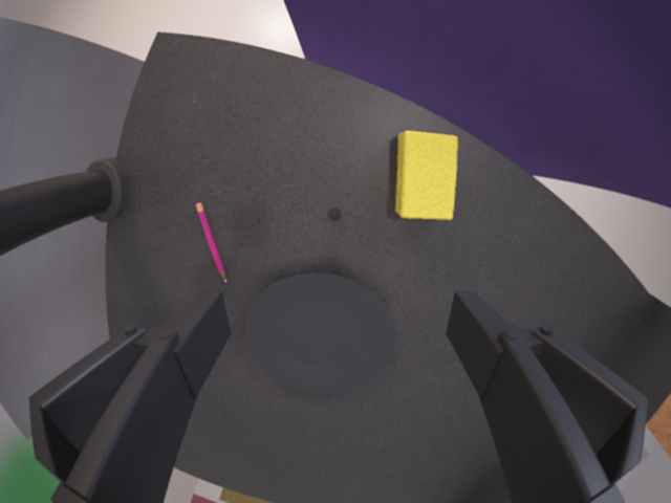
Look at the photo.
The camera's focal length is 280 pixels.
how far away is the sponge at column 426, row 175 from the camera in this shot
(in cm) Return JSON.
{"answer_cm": 25.2}
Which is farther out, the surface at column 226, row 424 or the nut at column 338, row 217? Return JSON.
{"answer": "surface at column 226, row 424"}
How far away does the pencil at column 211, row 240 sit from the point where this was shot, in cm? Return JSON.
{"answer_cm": 30.9}
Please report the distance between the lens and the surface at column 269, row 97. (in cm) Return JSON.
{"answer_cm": 26.2}
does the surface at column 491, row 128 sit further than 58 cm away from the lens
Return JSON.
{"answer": true}
